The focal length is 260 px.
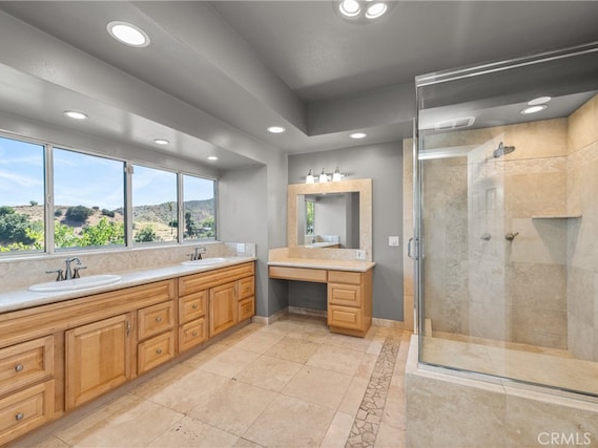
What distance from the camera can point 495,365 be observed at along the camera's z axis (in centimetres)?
154

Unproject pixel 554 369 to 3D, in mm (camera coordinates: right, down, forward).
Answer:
(1482, 847, 1485)

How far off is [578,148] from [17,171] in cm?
452

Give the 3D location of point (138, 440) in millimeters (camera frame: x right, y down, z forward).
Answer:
(-974, 1316, 1638)

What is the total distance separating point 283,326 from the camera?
3395mm

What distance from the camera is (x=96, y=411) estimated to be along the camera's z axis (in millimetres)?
1901

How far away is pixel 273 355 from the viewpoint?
8.69ft

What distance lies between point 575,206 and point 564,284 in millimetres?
704

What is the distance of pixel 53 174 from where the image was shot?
2.29 meters

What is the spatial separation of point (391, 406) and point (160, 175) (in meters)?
3.29

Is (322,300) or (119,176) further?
(322,300)

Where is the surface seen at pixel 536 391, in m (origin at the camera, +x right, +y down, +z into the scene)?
(1.19, 0.84, 1.28)

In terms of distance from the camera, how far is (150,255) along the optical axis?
2915mm

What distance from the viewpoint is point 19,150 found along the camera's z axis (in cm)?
213

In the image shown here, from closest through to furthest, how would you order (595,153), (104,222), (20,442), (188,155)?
1. (20,442)
2. (595,153)
3. (104,222)
4. (188,155)

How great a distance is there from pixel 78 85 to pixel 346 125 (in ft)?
7.17

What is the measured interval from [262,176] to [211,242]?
1.15 meters

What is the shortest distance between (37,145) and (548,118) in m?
4.36

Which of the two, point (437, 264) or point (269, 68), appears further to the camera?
point (437, 264)

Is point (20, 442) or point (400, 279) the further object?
point (400, 279)

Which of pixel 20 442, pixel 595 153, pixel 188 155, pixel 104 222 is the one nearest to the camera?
pixel 20 442

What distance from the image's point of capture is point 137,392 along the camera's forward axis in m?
2.11

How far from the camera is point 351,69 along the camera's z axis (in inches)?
90.3
